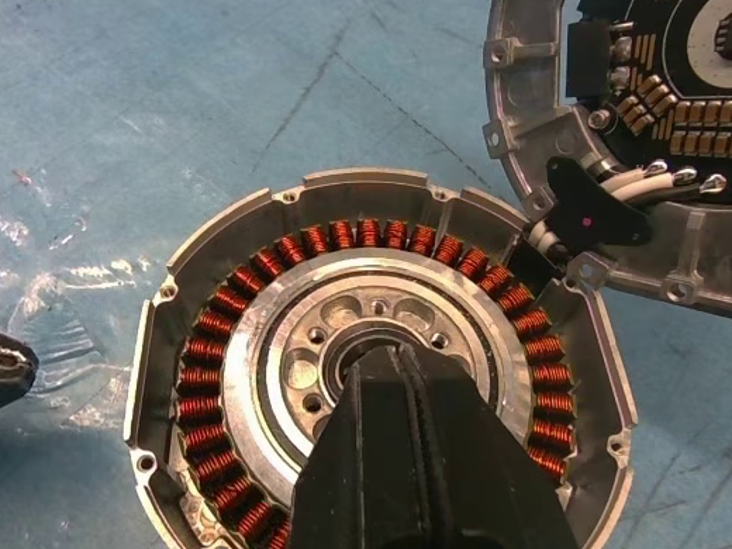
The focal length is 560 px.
**Which one is closer up, the spot at pixel (x=276, y=138) or the spot at pixel (x=693, y=189)?
A: the spot at pixel (x=276, y=138) B: the spot at pixel (x=693, y=189)**
B

**Is the spot at pixel (x=100, y=508) more distant from the camera than 7 inches?
A: Yes B: No**
B

**Can you tell if the spot at pixel (x=316, y=531) is closer to the camera than the spot at pixel (x=403, y=166)?
A: Yes B: No**
A

**Compute the depth of the spot at pixel (x=652, y=421) in camera coordinates.
A: 8.5 inches B: 20.6 inches C: 5.5 inches D: 13.3 inches**
C

**How far does the spot at pixel (x=31, y=234) lie from the point of view of this shot?
A: 6.2 inches B: 3.2 inches**
A

